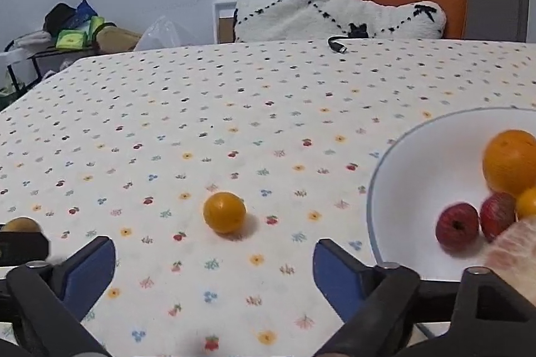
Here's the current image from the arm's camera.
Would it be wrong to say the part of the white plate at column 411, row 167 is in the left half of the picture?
Yes.
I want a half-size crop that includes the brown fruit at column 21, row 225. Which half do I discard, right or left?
Right.
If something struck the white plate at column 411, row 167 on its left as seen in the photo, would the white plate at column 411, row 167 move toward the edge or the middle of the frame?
The edge.
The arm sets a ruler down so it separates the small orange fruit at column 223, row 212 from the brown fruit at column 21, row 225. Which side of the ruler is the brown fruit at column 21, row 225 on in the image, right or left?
Left.
